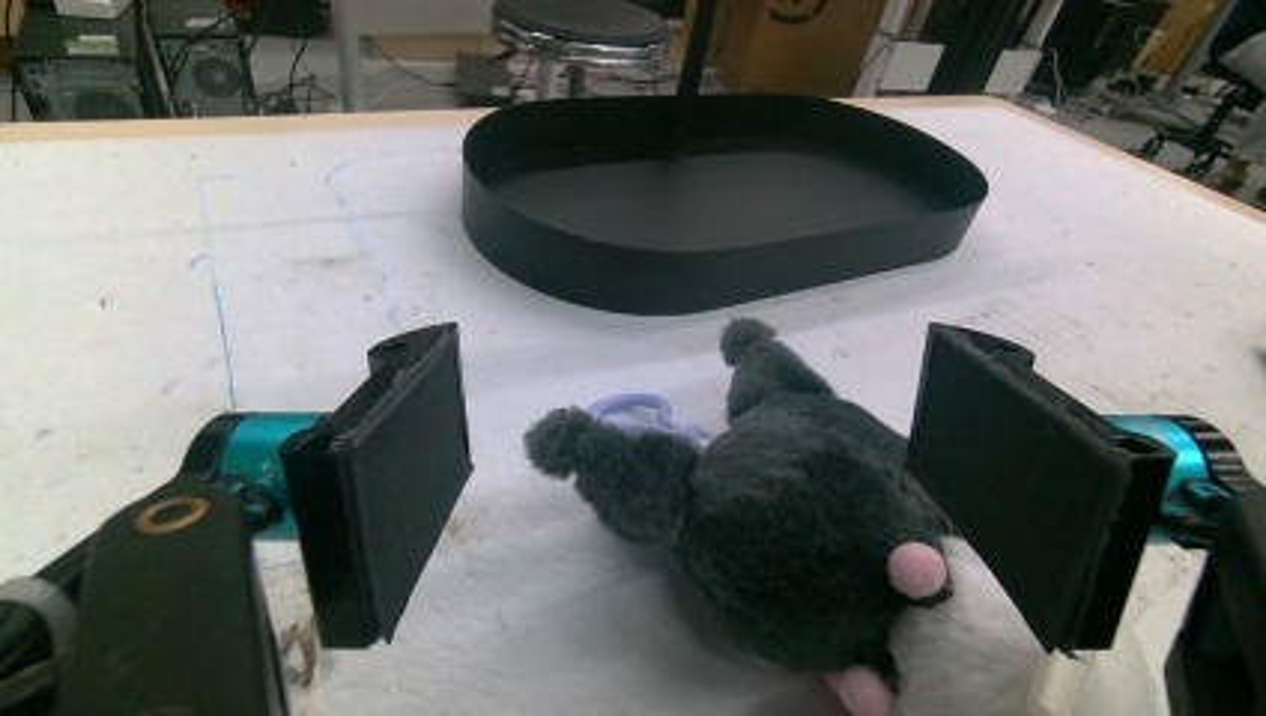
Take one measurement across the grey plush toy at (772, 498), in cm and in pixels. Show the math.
Real span ≈ 5.9 cm
Edge pixels: (692, 589), (855, 406)
Span in pixels = √((855 − 692)² + (589 − 406)²) = 245 px
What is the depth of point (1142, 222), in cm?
43.5
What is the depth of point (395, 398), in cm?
7.9
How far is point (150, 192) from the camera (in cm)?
27.3
